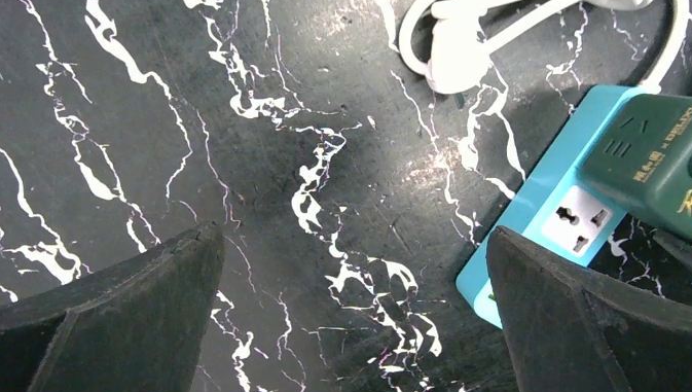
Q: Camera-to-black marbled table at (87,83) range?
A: 0.255 m
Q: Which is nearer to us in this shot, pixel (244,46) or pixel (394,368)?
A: Pixel (244,46)
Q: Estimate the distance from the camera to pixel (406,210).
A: 0.281 m
